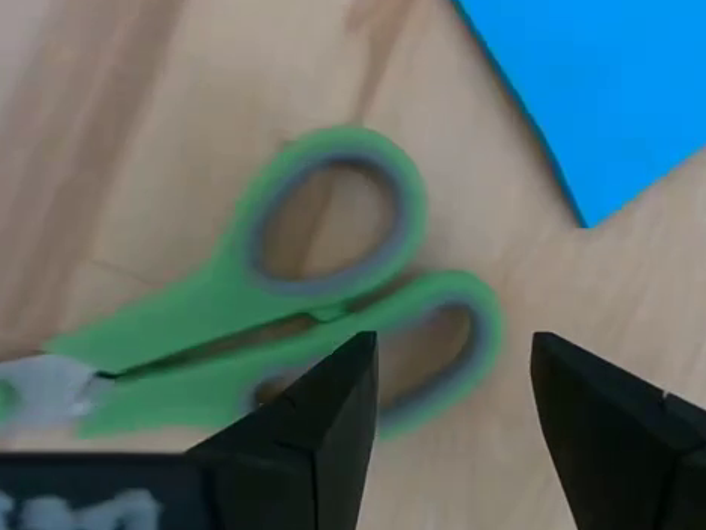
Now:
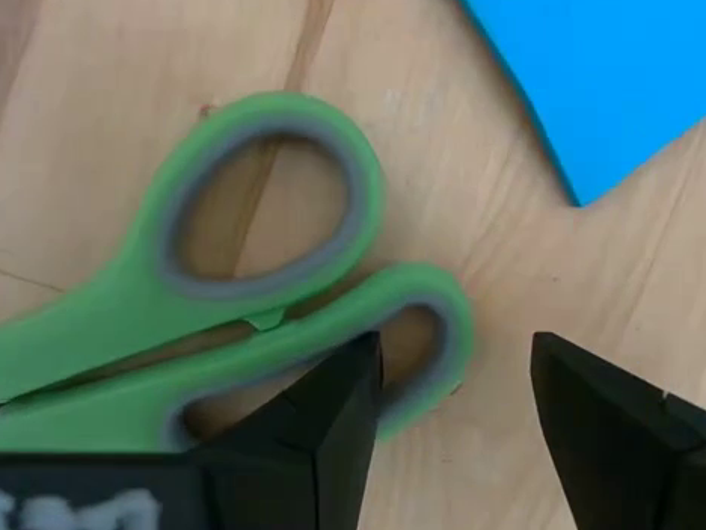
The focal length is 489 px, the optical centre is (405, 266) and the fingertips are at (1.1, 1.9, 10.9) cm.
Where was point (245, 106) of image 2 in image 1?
[319, 139]
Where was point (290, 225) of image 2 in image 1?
[347, 237]
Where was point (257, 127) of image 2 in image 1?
[328, 155]
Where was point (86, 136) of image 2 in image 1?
[192, 160]
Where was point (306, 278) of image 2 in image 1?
[361, 279]
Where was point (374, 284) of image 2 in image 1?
[418, 286]
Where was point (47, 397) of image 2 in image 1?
[152, 371]
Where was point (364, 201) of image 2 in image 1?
[410, 216]
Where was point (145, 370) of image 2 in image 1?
[226, 353]
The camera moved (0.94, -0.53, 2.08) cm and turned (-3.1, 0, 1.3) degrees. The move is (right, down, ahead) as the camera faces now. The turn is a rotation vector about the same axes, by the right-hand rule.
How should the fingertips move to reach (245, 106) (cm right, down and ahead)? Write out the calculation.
In image 1: (319, 139)
Lens distortion: small
Corrected for the turn = (319, 139) rotated by (3.1, 0, -1.3) degrees = (314, 112)
Disparity in x = 314 - 245 = 69 px
Pixels from centre = 314 - 405 = -91 px
Depth = (focal length × move right - pixels from centre × move ahead) / disparity = (489 × 0.94 - (-91) × 2.08) / 69 = (459.66 - (-189.28)) / 69 = 648.94 / 69 = 9.4 cm
Right of the camera = (x - centre x) × depth / focal length = (245 - 405) × 9.4 / 489 = -3.1 cm
Down from the camera = (y - centre y) × depth / focal length = (106 - 266) × 9.4 / 489 = -3.1 cm
Offset = (right, down, depth) - fingertips = (-3.1, -3.1, 9.4) - (1.1, 1.9, 10.9) = (-4.2, -5.0, -1.5) cm
Between the fingers? no
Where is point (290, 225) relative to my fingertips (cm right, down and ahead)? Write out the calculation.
In image 1: (347, 237)
Lens distortion: small
Corrected for the turn = (347, 237) rotated by (3.1, 0, -1.3) degrees = (346, 212)
Disparity in x = 346 - 290 = 56 px
Pixels from centre = 346 - 405 = -59 px
Depth = (focal length × move right - pixels from centre × move ahead) / disparity = (489 × 0.94 - (-59) × 2.08) / 56 = (459.66 - (-122.72)) / 56 = 582.38 / 56 = 10.4 cm
Right of the camera = (x - centre x) × depth / focal length = (290 - 405) × 10.4 / 489 = -2.4 cm
Down from the camera = (y - centre y) × depth / focal length = (225 - 266) × 10.4 / 489 = -0.9 cm
Offset = (right, down, depth) - fingertips = (-2.4, -0.9, 10.4) - (1.1, 1.9, 10.9) = (-3.5, -2.8, -0.5) cm
Between the fingers? no
